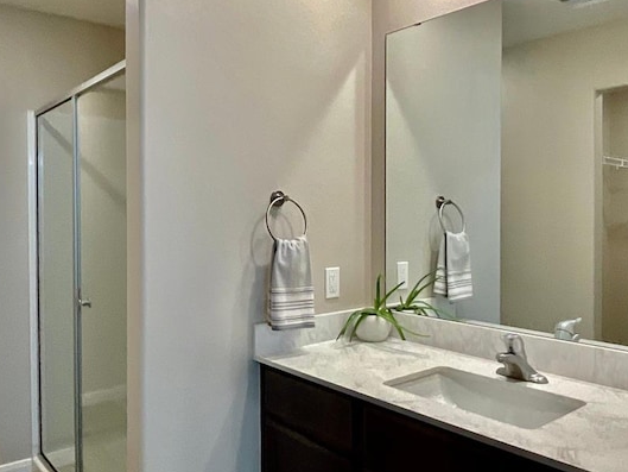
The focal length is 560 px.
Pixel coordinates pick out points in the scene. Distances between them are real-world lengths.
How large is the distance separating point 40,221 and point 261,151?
5.09 feet

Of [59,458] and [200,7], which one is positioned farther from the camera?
[59,458]

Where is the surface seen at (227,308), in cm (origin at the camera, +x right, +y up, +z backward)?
(-29, -24, -184)

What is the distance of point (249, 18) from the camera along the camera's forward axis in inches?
73.6

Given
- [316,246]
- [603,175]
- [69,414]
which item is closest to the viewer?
[603,175]

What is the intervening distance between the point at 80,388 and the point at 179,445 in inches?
38.5

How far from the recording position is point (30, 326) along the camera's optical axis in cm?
286

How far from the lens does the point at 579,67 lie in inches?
68.2

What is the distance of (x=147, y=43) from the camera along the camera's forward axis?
1639 millimetres

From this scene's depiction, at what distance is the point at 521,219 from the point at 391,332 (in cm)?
65

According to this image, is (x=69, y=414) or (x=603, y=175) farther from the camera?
(x=69, y=414)

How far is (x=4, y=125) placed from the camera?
273 cm

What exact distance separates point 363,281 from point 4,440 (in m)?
2.06

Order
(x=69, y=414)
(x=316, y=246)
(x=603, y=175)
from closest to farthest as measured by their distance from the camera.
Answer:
(x=603, y=175), (x=316, y=246), (x=69, y=414)

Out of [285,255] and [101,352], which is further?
[101,352]

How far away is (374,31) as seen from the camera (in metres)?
2.22

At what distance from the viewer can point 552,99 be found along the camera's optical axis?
1.81 metres

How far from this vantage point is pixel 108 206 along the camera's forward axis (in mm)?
2263

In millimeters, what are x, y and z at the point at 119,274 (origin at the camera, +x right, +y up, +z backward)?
(-775, -151, -2203)

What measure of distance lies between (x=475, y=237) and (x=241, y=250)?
84cm

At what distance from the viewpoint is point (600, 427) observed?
4.29 feet

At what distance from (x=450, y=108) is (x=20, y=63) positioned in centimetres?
216

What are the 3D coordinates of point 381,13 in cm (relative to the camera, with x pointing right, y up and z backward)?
(27, 87, -220)
